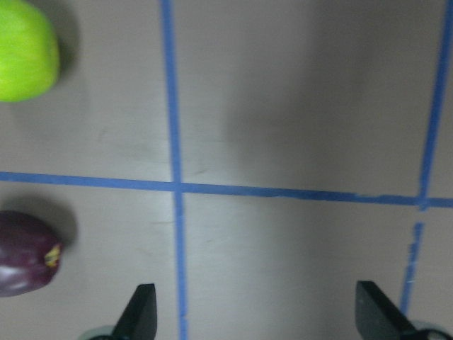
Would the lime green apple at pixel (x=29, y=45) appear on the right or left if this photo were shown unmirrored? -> left
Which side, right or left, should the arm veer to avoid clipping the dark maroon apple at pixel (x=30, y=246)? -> right
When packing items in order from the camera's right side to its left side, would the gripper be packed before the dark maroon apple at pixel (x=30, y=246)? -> yes
